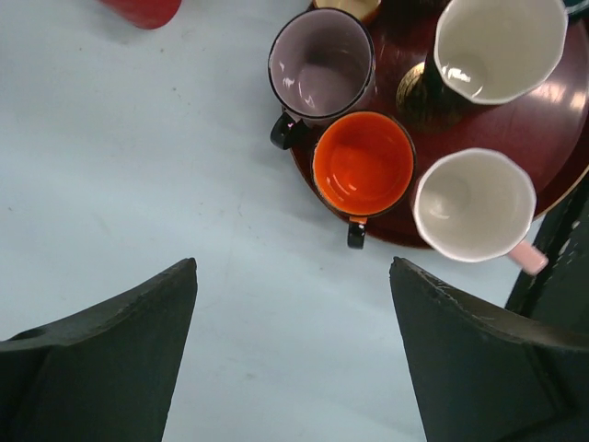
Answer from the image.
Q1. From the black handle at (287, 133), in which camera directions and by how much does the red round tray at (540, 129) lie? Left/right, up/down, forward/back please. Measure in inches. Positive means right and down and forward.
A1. (9.6, -0.4, 0.7)

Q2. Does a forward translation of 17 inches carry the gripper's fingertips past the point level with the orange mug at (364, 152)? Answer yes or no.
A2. Yes

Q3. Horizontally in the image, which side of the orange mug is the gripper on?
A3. left

